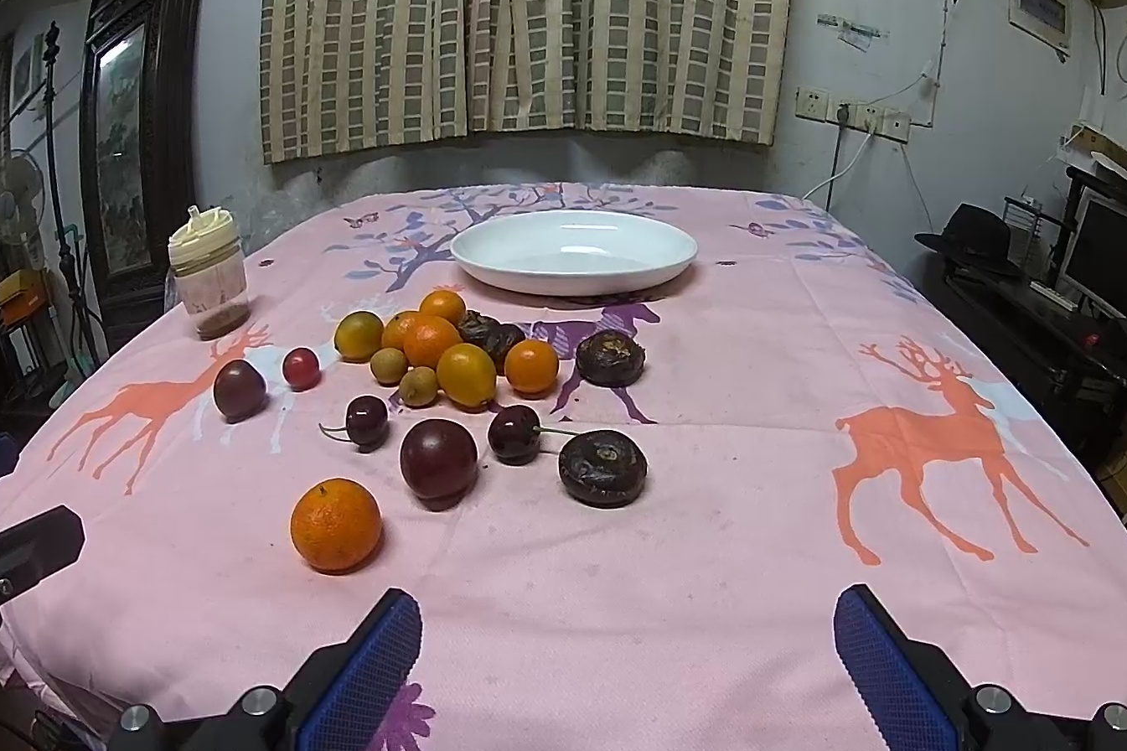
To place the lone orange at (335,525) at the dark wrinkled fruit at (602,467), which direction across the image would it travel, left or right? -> right
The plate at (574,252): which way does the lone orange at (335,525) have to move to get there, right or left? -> right
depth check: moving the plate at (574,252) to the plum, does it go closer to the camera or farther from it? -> closer
